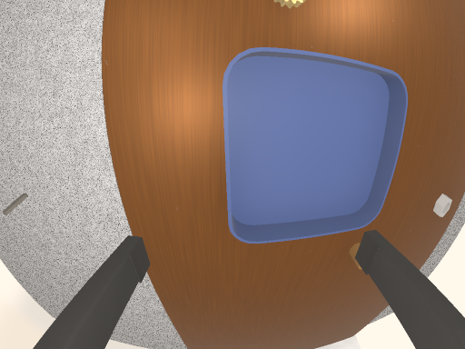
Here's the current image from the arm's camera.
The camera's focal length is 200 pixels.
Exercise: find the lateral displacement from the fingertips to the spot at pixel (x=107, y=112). left 0.107 m
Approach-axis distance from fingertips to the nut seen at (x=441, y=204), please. around 0.091 m
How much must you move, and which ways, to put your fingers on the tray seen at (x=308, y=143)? right 0.044 m, up 0.040 m, forward 0.072 m
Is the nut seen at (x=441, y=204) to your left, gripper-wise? no
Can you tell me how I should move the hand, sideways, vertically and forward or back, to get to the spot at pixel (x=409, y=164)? right 0.181 m, up 0.023 m, forward 0.087 m
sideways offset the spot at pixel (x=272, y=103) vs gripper right 0.014 m
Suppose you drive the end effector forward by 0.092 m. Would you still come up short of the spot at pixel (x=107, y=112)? no
